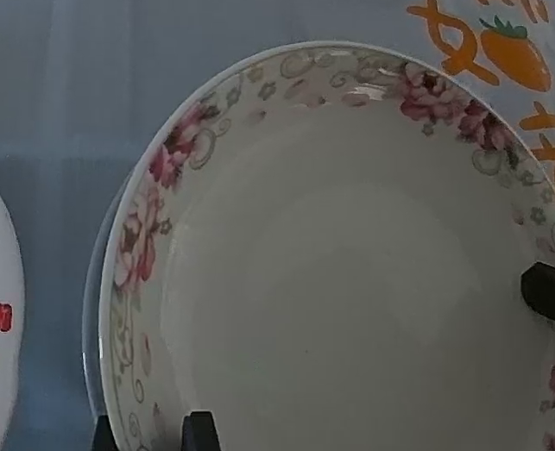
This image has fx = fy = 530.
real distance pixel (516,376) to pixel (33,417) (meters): 0.167
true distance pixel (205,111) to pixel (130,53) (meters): 0.091
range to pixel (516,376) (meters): 0.174
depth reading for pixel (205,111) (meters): 0.135
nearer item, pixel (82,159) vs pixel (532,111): pixel (82,159)
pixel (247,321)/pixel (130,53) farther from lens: pixel (130,53)
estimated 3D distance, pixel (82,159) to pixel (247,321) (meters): 0.086
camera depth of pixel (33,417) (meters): 0.144
